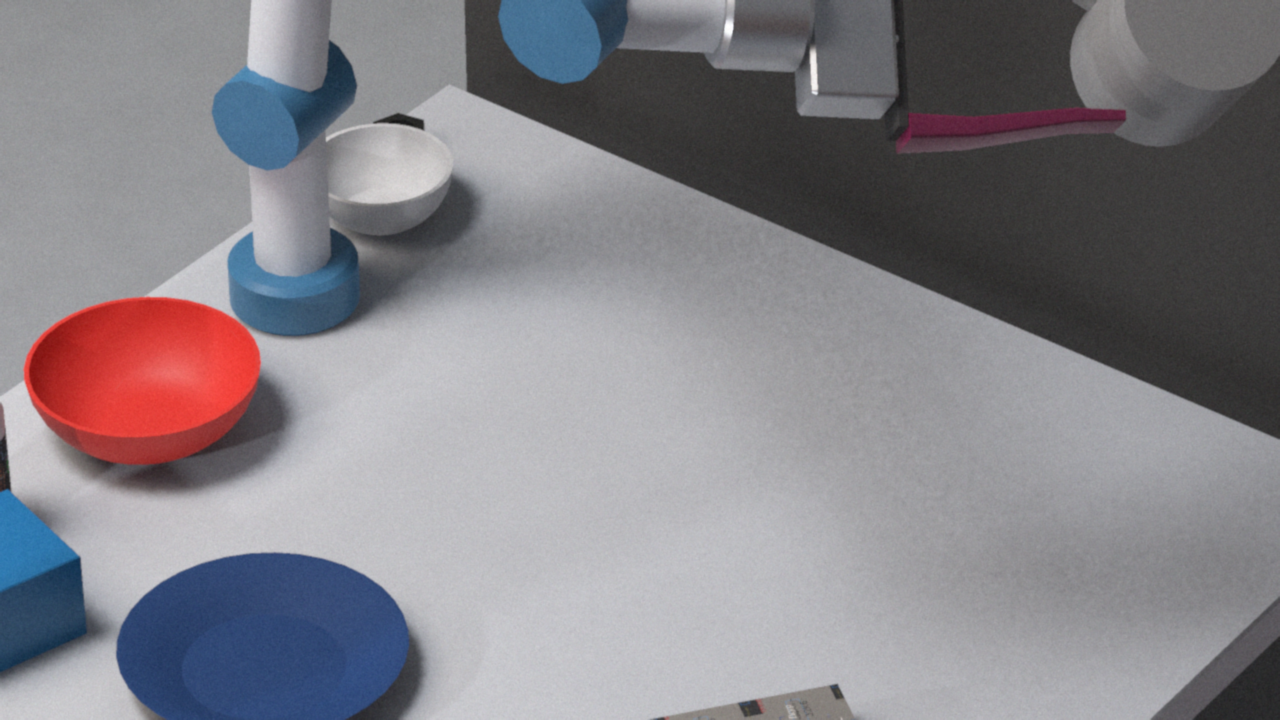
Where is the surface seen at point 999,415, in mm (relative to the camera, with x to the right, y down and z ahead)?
(211, 33, 3053)

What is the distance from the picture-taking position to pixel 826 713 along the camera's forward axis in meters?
2.800

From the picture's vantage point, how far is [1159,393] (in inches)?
120.85

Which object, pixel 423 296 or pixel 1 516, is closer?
pixel 1 516

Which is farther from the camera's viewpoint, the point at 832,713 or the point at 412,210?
the point at 412,210

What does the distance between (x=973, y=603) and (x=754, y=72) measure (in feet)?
1.457

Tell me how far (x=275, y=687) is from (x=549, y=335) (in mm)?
363

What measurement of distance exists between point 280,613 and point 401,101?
1.907 meters

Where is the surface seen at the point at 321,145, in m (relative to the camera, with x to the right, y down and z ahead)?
(-0.188, -0.126, 3.068)

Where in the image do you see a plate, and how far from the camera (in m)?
(262, 641), 2.880 m

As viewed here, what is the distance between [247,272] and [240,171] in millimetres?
1575

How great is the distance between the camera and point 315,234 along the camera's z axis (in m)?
3.097

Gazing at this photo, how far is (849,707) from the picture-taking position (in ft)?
9.201

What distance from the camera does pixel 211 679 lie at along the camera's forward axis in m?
2.853

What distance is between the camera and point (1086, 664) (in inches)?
112.94

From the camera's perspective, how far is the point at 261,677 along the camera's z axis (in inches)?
112.39

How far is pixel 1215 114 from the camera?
2732mm

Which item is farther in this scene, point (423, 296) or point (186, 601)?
point (423, 296)
